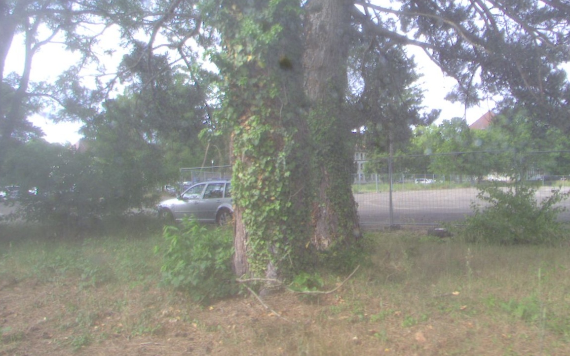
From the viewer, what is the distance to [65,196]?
39.8 ft

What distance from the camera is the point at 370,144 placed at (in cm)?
1506

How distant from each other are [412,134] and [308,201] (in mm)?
10017

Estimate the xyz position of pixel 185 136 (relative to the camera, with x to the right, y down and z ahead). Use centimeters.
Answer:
(-249, -103, 1280)

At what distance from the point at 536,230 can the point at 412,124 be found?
659 centimetres

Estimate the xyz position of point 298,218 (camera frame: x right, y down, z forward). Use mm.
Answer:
(145, 383, 4790)

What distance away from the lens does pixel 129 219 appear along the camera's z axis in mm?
13029

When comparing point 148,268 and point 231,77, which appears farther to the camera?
point 148,268

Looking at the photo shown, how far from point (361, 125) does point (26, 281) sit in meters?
10.6

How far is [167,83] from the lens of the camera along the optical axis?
37.2 feet

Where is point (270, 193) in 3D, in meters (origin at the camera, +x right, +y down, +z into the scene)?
(-0.13, 0.14, 4.69)

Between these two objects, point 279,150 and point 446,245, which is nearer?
point 279,150

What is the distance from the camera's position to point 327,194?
22.2ft

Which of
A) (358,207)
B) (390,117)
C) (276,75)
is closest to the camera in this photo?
(276,75)

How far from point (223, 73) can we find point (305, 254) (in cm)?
191

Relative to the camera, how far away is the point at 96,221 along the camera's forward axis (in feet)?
41.2

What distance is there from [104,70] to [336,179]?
6.49 metres

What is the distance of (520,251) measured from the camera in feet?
26.4

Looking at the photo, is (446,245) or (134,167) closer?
(446,245)

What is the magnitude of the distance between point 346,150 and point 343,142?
182mm

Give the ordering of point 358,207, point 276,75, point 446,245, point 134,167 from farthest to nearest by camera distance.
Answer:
point 134,167 > point 446,245 > point 358,207 > point 276,75

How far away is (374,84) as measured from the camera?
40.9ft

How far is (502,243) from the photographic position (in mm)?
9080
